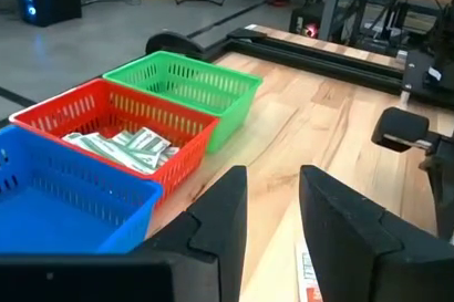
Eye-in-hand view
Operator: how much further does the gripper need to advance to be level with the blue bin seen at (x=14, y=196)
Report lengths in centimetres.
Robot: approx. 16.4 cm
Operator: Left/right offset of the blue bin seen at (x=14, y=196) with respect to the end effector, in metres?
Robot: left by 0.204 m
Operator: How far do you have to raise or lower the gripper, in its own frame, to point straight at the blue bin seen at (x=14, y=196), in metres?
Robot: down by 0.107 m
